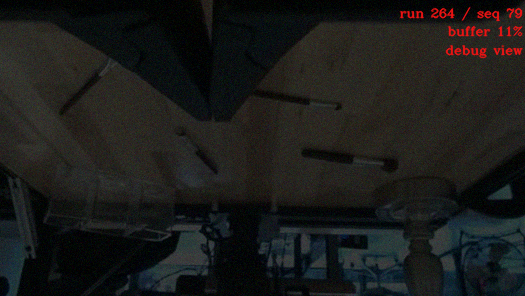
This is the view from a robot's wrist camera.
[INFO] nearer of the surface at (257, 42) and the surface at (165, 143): surface at (257, 42)
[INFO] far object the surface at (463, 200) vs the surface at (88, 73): surface at (463, 200)
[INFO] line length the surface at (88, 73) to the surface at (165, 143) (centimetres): 15.3
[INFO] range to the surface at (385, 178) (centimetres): 62.8
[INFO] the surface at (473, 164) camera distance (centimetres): 57.8
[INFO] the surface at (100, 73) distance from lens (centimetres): 38.5
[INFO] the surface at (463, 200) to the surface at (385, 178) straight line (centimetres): 14.9
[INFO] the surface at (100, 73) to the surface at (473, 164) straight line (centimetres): 50.3
